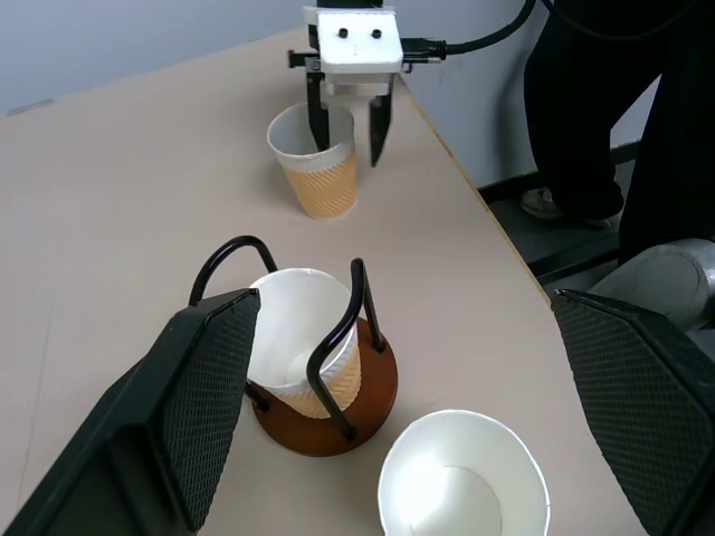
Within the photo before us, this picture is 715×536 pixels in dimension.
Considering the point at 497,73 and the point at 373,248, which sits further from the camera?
the point at 497,73

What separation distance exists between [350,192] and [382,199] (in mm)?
32

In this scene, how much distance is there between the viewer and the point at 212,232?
412 mm

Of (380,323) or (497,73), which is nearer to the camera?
(380,323)

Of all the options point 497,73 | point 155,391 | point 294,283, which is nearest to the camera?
point 155,391

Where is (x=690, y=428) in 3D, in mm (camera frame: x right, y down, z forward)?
(47, 22, 61)

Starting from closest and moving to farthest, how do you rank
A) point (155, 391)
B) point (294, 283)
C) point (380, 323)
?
point (155, 391) < point (294, 283) < point (380, 323)

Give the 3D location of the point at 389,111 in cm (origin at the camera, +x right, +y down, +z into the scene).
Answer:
(2.6, -12.8, 35.2)

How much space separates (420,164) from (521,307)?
0.566ft

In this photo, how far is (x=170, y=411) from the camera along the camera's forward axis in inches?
2.44

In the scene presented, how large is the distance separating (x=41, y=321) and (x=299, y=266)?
23.3cm

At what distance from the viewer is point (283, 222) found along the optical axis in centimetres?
40.7

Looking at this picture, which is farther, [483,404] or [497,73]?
[497,73]

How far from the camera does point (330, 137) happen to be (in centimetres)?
38.0

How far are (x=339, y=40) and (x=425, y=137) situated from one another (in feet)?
0.649

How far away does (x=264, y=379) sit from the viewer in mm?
252

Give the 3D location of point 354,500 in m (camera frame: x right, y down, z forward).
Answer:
(-0.002, 0.141, 0.267)

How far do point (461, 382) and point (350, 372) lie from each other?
9.1 cm

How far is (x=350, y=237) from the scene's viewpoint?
387mm

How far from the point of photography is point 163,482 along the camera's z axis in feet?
0.208

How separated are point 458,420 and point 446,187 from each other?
0.795ft

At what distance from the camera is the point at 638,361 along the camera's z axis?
0.072 m

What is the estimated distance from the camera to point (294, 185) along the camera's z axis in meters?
0.381
